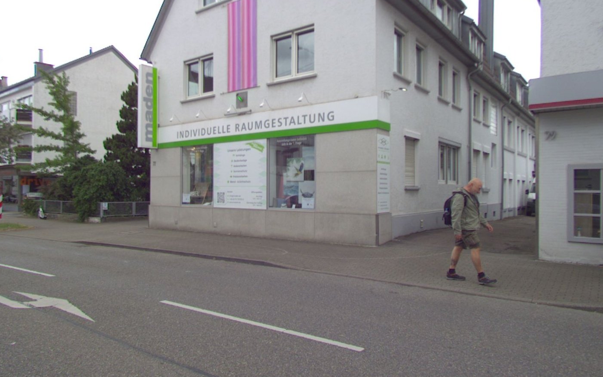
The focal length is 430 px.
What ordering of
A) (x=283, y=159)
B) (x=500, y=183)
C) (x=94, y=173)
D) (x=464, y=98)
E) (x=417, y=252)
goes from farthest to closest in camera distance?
(x=500, y=183) > (x=94, y=173) > (x=464, y=98) > (x=283, y=159) > (x=417, y=252)

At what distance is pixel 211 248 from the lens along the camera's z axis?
36.8 ft

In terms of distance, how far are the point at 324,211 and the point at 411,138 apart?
3829 mm

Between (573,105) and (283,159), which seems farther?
(283,159)

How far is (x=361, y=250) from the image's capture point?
10921mm

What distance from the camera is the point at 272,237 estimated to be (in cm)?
1308

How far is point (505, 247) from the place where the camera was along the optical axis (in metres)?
11.0

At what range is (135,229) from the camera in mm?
16398

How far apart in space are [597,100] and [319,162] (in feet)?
20.6

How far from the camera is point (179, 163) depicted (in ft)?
51.3

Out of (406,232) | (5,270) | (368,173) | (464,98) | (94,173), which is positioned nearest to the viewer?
(5,270)

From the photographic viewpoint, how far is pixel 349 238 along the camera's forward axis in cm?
1157

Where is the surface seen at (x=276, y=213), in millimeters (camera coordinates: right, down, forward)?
(-777, 733, 12962)

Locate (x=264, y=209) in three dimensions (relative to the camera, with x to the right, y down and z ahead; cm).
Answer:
(-117, 64, 1331)

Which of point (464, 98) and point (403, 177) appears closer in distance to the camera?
point (403, 177)

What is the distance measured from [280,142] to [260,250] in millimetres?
5996

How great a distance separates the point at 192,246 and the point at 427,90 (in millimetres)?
8939

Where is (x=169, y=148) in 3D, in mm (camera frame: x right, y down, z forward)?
(-5046, -1499, 15968)

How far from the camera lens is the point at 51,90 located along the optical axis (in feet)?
80.1

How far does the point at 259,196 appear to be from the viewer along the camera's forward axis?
13.4 metres

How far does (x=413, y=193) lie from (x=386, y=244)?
104 inches

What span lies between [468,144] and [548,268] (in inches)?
429

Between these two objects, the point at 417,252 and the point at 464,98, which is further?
the point at 464,98
